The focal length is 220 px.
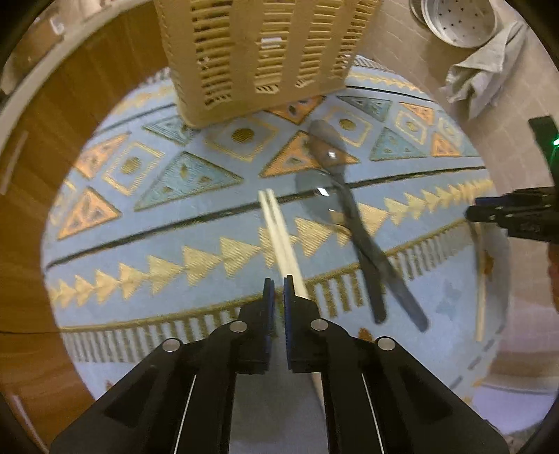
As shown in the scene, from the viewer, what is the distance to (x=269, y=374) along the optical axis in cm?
12.0

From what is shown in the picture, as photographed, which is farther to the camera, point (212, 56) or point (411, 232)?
point (411, 232)

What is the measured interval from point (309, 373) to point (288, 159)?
161 mm

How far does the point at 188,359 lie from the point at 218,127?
174 mm

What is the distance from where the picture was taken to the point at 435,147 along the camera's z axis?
0.20 m

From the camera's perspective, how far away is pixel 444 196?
182 millimetres

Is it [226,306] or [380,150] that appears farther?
[380,150]

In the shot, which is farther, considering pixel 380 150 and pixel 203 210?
pixel 380 150

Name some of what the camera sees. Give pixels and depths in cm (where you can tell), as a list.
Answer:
- perforated metal pan (458,21)
- grey cloth (485,73)
- blue patterned mat (157,251): 13.3 cm
- beige slotted utensil basket (258,56): 12.0 cm

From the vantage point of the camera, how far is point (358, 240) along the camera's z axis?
0.15m

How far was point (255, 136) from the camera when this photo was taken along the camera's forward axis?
168 mm

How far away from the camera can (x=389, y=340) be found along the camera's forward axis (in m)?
0.07

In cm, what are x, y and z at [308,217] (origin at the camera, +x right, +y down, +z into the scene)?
(2.1, -1.0, 15.3)

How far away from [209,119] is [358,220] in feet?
0.49

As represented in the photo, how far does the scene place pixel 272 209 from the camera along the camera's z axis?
0.15 metres

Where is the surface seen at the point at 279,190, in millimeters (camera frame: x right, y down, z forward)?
(0, -30, 156)

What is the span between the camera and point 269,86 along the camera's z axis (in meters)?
0.16

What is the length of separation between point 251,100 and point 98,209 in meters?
0.16
